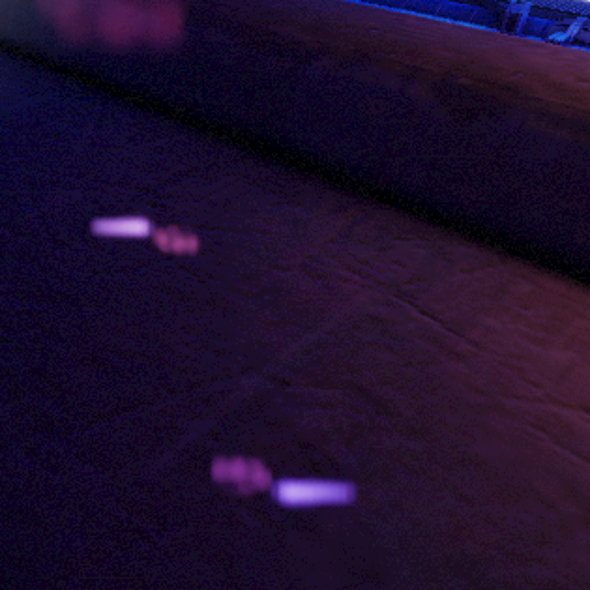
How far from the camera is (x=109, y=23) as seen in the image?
128 inches

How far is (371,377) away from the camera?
1.68 metres

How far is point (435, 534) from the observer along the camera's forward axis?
4.32ft

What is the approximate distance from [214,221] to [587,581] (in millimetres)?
1567

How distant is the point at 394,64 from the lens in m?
2.55

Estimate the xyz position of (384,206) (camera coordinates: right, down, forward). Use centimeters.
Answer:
(33, -33, 242)

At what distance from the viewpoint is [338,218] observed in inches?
91.8

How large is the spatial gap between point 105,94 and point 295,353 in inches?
84.3

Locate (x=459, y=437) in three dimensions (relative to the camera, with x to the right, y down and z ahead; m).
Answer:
(0.40, 0.36, 1.54)

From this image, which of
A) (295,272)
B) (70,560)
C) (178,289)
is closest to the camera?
(70,560)

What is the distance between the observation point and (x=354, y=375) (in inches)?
66.0

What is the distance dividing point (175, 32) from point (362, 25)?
907 millimetres

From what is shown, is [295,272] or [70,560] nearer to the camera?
[70,560]

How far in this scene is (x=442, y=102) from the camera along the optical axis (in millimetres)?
2417

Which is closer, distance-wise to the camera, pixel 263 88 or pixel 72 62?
pixel 263 88

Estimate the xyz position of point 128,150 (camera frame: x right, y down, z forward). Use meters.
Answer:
(-0.76, -0.64, 2.66)

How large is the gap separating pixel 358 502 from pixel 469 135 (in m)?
1.52

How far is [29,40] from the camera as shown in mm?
3543

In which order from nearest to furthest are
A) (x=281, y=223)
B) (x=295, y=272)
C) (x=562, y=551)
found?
(x=562, y=551), (x=295, y=272), (x=281, y=223)

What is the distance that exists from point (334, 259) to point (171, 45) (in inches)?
64.6

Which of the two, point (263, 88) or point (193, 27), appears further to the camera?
point (193, 27)

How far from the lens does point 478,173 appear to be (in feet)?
7.61

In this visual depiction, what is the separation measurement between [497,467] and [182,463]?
2.45 feet
